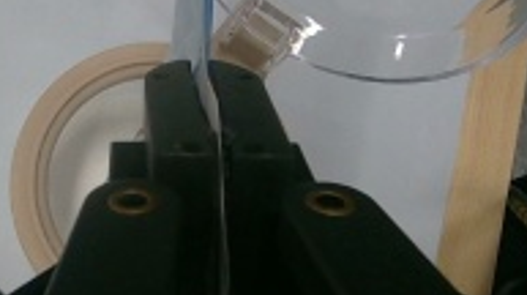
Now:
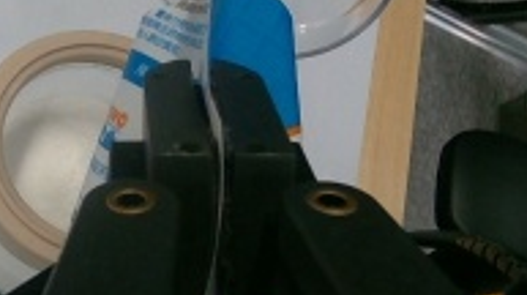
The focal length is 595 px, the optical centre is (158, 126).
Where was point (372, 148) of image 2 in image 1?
[476, 84]
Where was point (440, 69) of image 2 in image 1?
out of view
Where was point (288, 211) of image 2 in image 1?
on the gripper
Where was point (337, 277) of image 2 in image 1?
on the gripper
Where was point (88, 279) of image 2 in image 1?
on the gripper
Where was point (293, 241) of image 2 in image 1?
on the gripper
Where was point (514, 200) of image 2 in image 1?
out of view
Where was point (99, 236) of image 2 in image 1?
on the gripper
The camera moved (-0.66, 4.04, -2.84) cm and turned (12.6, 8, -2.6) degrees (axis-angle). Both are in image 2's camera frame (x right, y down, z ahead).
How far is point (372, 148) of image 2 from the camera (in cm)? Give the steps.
Same point in image 1: (476, 84)
Lens distortion: small
Without the rotation = (476, 84) rotated by (-12.6, -8, 2.6) degrees = (377, 226)
Shift in y = 226 − 148 = 78 px
Pixels from centre = 226 − 126 = 100 px
Depth = (focal length × move down − pixels from centre × move ahead) ÷ shift = (595 × 4.04 − 100 × (-2.84)) ÷ 78 = (2403.8 − (-284)) ÷ 78 = 2687.8 ÷ 78 = 34.5 cm
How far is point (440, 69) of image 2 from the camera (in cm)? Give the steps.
Same point in image 1: out of view, so can't triangulate
Depth ≈ 131.8 cm
